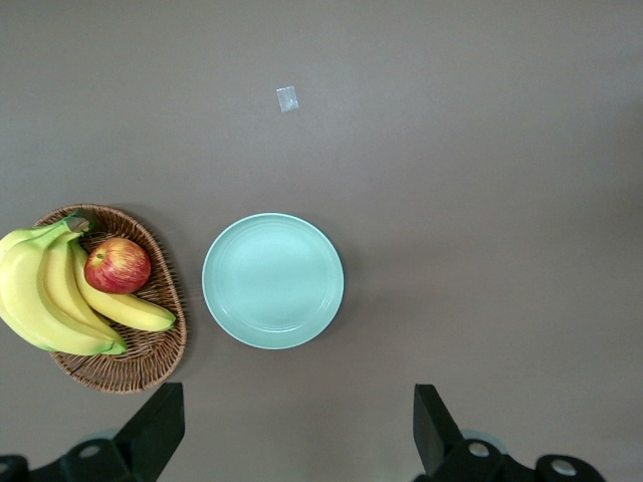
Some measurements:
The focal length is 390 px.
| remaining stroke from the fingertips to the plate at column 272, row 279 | 15.7 inches |
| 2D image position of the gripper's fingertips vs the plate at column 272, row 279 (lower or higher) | lower |
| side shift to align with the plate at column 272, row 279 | left by 2.6 inches |
